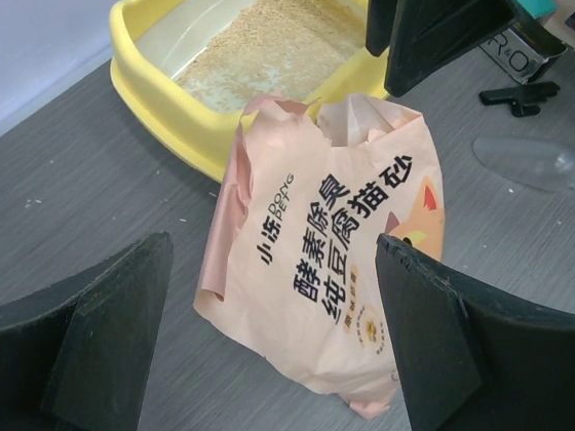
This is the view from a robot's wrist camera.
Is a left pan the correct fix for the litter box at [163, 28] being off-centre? Yes
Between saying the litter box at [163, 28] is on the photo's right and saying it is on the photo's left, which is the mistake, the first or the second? The first
